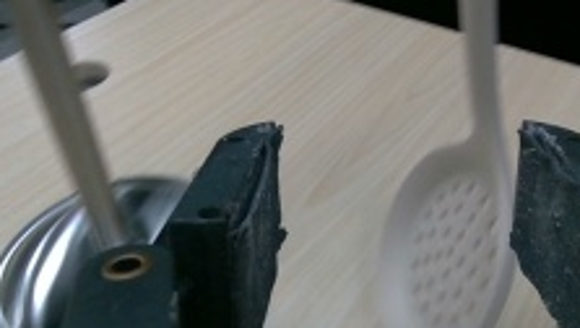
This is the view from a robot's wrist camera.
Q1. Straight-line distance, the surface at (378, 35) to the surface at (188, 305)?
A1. 51.1 centimetres

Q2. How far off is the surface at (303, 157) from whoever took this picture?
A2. 42.0 centimetres

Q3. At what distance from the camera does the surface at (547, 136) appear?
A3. 9.5 centimetres

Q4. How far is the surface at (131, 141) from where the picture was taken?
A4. 44.2 centimetres

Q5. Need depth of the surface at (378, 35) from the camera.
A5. 55.5 centimetres

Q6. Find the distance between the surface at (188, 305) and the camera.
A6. 7.7 centimetres

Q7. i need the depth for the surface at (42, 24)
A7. 23.8 centimetres

